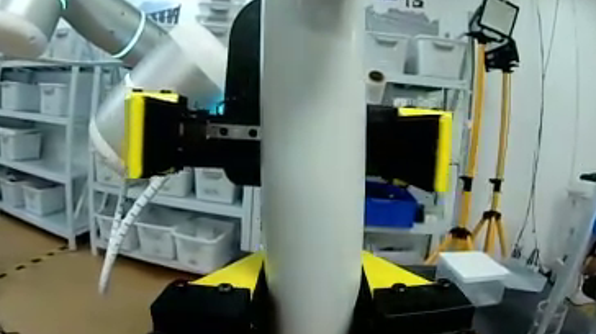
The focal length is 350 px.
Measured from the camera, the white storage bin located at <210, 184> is 199.5 centimetres away.
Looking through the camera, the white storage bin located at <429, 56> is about 184.1 centimetres away.
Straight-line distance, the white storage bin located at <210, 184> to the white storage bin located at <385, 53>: 128.1 centimetres.
